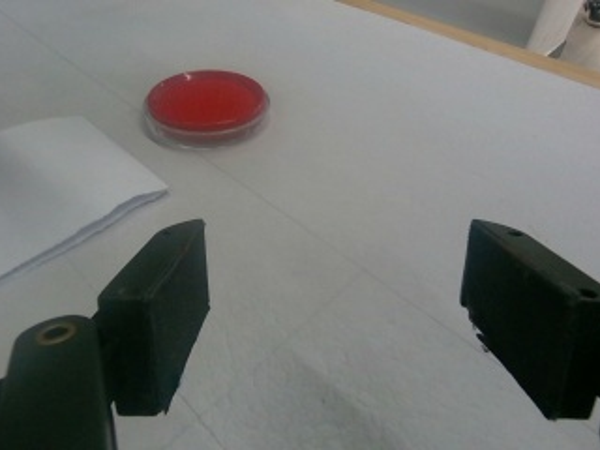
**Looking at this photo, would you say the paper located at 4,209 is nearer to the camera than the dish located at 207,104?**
Yes.

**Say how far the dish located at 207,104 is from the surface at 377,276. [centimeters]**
15.7 cm.

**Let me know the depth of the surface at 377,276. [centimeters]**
18.3 cm.

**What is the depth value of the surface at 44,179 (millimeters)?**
209 mm.

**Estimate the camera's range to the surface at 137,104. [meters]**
0.279 m.

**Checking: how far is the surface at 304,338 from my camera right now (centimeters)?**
16.0 cm.

